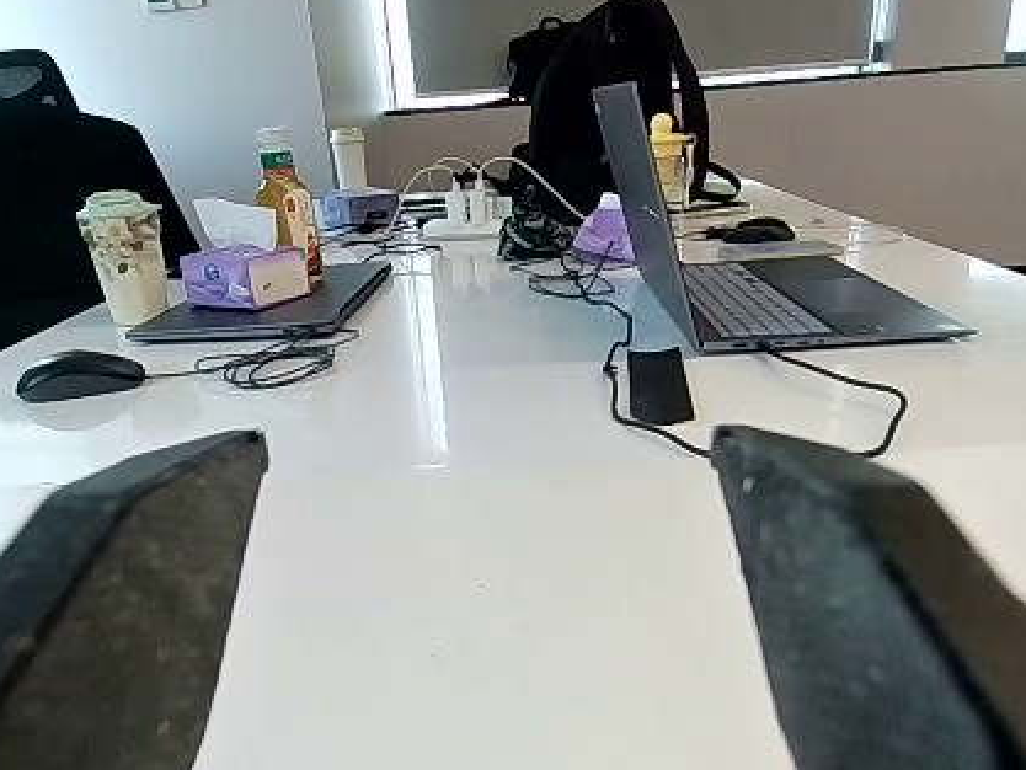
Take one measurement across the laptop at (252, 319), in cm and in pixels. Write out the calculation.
Physical span ~ 27.2 cm
Endpoints: (163, 344), (380, 285)
Span in pixels = sqrt((380 - 163)**2 + (344 - 285)**2) = 225 px
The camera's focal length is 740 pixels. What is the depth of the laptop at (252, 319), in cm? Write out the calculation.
Distance = focal length * physical span / span in pixels = 740 * 27.2 / 225 = 89.5 cm
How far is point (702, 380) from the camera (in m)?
0.618
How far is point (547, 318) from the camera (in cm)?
81.7
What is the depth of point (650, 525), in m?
0.417
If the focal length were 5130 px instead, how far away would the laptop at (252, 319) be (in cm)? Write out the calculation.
Distance = focal length * physical span / span in pixels = 5130 * 27.2 / 225 = 620.2 cm
